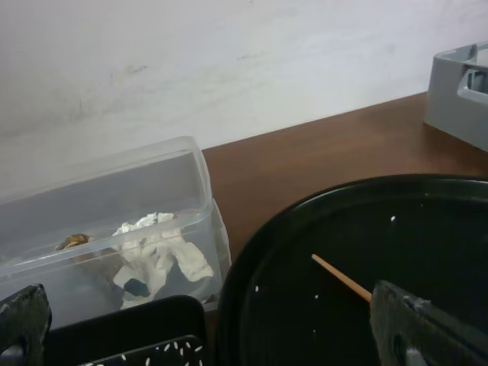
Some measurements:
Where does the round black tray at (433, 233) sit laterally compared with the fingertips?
I'd say 8.6 inches right.

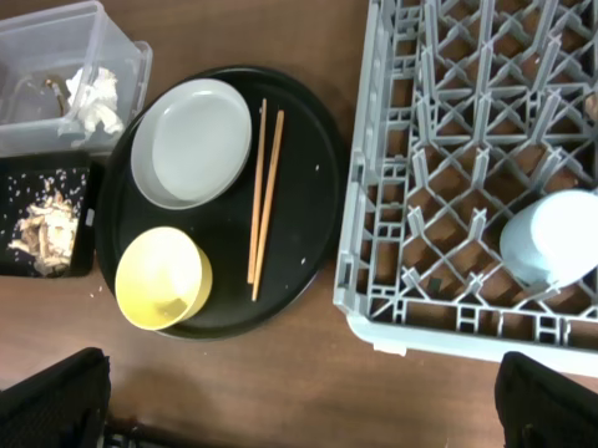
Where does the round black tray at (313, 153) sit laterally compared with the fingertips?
I'd say 0.5 inches right.

